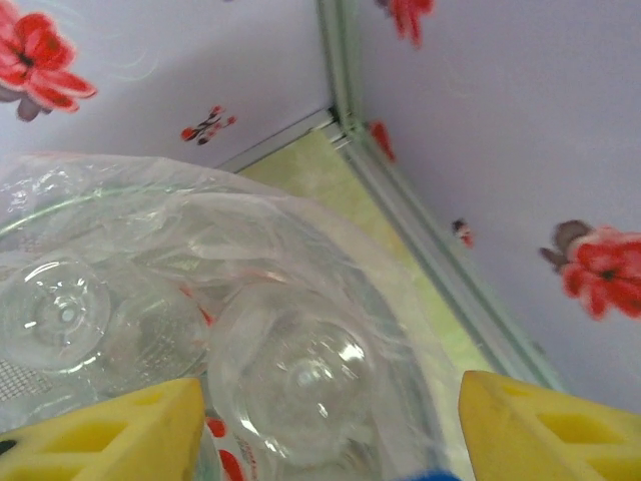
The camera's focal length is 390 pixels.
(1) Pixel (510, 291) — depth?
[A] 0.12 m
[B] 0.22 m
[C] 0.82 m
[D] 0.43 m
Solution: [D]
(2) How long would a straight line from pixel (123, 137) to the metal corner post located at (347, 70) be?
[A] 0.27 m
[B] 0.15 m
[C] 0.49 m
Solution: [A]
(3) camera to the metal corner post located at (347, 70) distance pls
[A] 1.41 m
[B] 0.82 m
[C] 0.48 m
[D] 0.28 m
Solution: [C]
